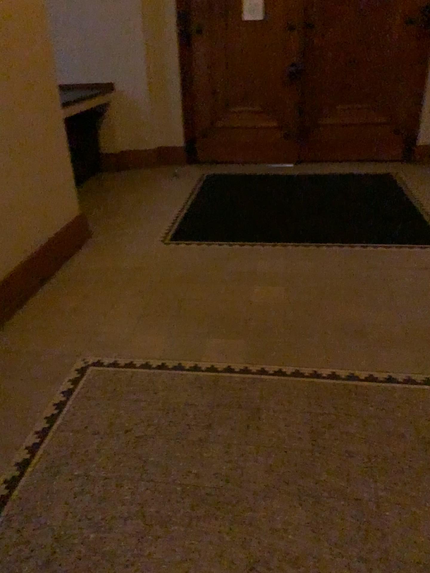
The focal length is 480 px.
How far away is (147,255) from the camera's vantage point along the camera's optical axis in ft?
11.3

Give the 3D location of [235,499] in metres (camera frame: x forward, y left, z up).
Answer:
(1.59, -0.07, -0.73)

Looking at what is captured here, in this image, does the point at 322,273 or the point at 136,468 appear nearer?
the point at 136,468

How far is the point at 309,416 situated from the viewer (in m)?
1.92

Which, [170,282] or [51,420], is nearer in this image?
[51,420]

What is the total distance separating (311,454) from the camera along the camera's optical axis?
1748 millimetres

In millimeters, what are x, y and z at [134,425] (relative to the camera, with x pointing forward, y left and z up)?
(1911, 318, -579)

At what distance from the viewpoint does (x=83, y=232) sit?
3662mm

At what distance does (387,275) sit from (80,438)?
6.88 ft

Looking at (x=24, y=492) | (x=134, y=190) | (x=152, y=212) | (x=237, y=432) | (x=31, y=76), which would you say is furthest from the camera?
(x=134, y=190)

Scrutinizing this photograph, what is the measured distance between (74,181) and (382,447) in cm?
401

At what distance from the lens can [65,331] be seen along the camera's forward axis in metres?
2.56

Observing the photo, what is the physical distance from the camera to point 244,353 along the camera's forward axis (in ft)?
7.64

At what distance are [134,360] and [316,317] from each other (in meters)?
0.99

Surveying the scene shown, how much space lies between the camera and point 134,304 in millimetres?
2807

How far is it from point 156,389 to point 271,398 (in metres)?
0.50

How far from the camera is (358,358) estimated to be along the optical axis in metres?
2.26

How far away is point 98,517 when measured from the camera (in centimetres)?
155

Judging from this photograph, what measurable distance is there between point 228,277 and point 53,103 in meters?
1.65

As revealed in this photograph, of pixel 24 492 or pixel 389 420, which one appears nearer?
pixel 24 492

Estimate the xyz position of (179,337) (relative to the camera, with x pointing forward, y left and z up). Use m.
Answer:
(2.48, 0.18, -0.30)

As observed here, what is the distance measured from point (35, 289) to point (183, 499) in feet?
6.03

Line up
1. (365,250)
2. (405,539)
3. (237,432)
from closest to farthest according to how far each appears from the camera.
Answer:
(405,539) < (237,432) < (365,250)
